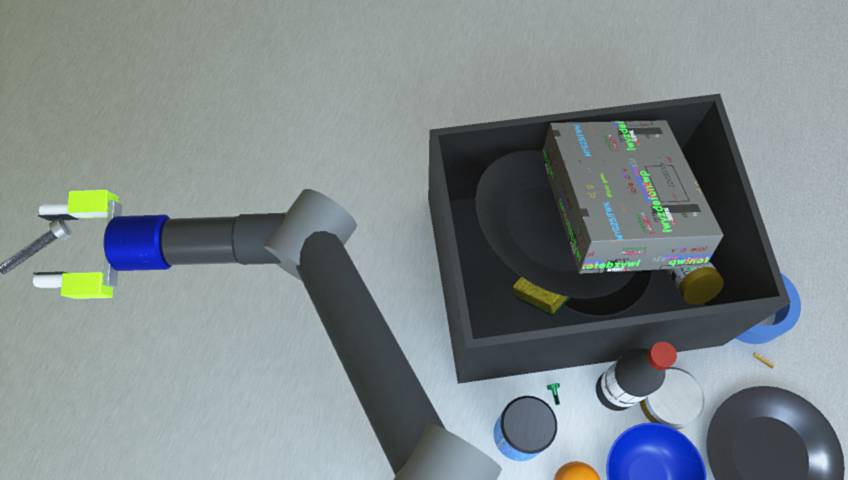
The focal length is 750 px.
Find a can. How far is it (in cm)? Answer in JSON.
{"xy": [525, 428], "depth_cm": 96.0}
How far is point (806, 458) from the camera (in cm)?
104.9
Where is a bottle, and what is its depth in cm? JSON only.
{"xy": [634, 376], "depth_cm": 93.2}
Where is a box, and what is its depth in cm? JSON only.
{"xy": [628, 197], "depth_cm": 91.0}
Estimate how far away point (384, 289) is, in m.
1.143
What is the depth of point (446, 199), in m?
0.958
